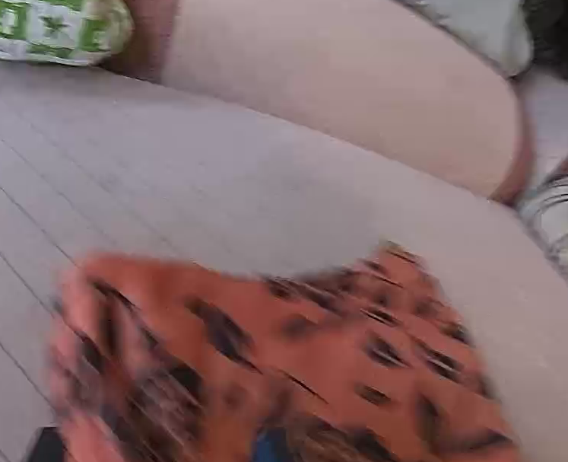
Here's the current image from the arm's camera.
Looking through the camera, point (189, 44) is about 55 cm away.
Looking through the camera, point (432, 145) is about 74 cm away.
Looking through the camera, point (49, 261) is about 22 cm away.
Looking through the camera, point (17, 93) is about 35 cm away.
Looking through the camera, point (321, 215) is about 41 cm away.
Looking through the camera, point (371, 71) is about 66 cm away.
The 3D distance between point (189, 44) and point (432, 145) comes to 41 cm.
